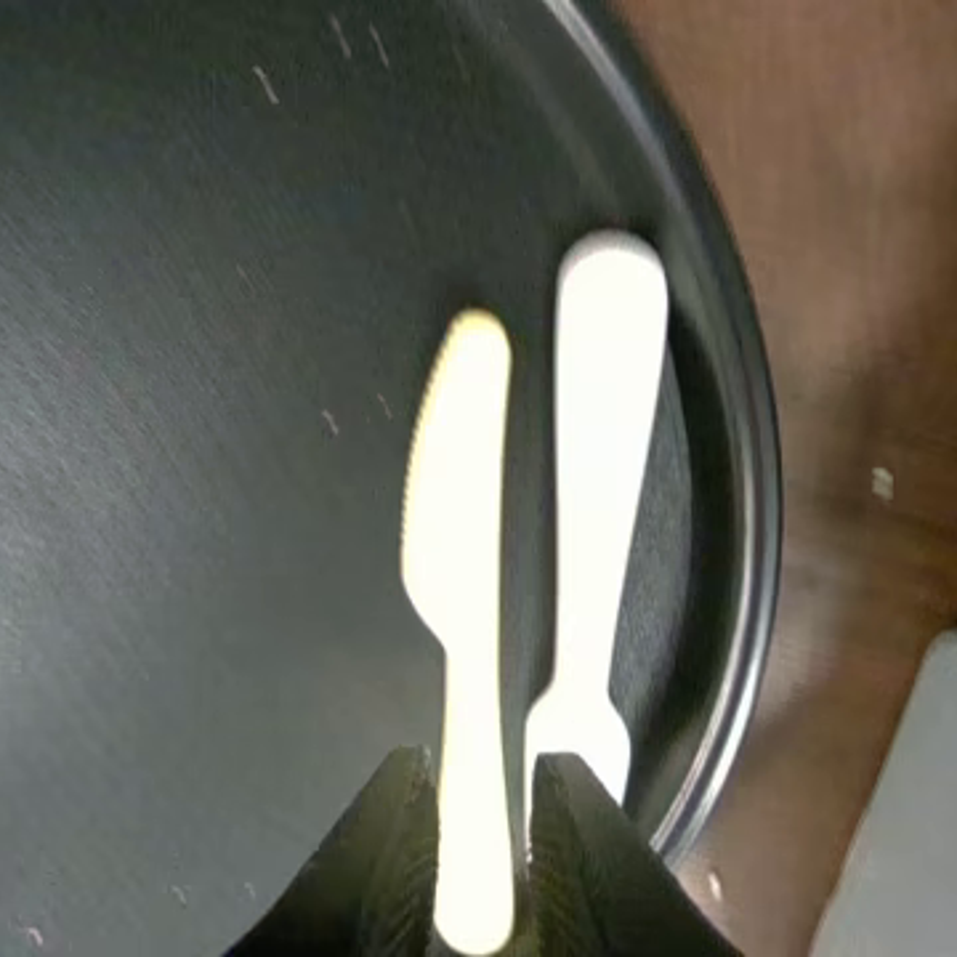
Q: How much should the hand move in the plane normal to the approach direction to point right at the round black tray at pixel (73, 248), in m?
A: left by 0.092 m and up by 0.038 m
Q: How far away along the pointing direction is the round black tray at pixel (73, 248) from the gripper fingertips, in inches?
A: 4.8 in
